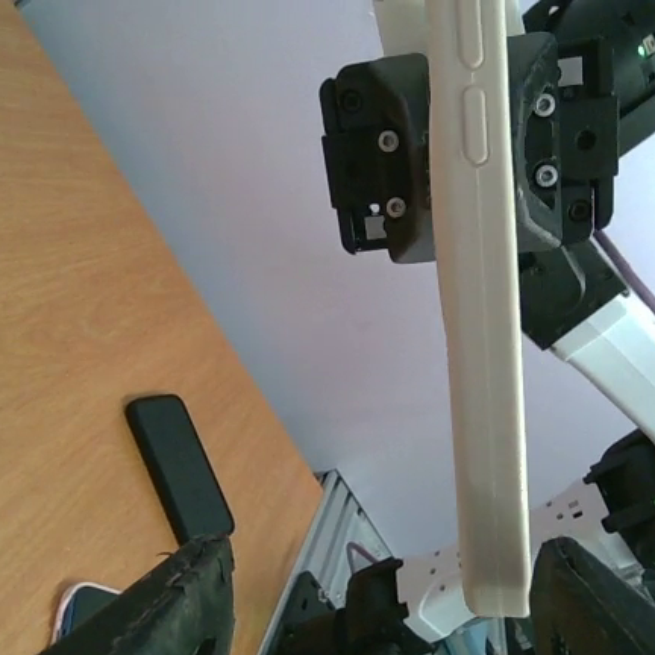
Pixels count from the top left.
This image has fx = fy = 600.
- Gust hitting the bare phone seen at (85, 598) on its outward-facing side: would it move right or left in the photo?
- Right.
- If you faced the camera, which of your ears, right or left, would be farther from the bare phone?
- Left.
